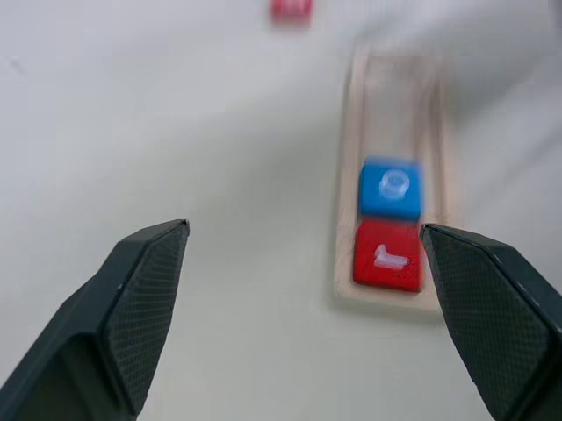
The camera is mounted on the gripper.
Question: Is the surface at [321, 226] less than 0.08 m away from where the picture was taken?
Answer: no

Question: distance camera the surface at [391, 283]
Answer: 0.164 m

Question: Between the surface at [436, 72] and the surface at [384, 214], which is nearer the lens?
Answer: the surface at [384, 214]

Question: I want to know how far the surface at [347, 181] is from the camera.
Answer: 0.195 m

